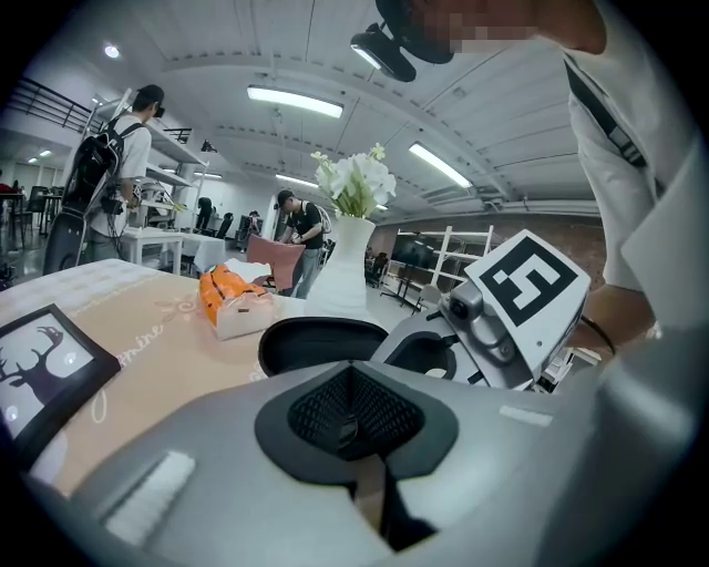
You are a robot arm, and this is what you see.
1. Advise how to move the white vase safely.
Grip it gently around its body and keep it upright so that the flowers don't spill out and it doesn't tip over.
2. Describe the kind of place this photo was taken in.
It is a large indoor workspace with long ceiling lights, shelves, tables and several people.
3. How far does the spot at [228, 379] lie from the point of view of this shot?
0.14 m
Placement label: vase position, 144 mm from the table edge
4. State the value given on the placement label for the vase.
144 mm
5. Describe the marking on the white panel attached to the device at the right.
A black-and-white square fiducial marker
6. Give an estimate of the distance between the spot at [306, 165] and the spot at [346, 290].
5.15 m
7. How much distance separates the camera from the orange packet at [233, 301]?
0.20 m
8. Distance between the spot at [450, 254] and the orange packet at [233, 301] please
3.86 m
